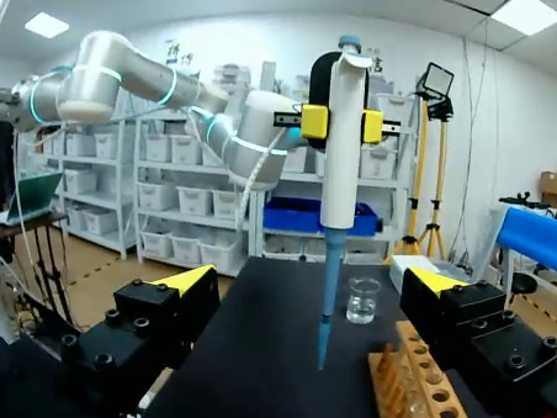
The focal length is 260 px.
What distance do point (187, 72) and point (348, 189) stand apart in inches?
111.46

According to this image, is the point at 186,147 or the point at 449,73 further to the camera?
the point at 186,147

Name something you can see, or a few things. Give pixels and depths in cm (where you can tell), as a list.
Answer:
- pipette (343, 137): 16.8 cm
- rack (418, 401)

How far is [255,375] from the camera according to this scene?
34.4 centimetres

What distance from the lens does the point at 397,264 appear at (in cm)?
63.0

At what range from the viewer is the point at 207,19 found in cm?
226.3

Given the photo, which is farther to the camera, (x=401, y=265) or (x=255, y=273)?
(x=255, y=273)

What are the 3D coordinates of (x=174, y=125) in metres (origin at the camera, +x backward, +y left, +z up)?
(-2.464, 1.109, 0.835)

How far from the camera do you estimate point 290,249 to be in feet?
7.546

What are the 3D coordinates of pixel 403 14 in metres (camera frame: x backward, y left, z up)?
(-1.808, -1.188, 1.910)

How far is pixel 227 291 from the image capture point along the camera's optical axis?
59.9 centimetres

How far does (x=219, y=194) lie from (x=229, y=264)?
0.578 metres

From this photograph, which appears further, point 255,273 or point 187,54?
point 187,54

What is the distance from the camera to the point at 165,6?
200.1 cm

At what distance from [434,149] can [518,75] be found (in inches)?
67.53

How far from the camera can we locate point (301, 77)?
184.9 cm

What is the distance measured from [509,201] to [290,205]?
2.099 meters

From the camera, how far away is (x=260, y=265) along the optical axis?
2.525 feet
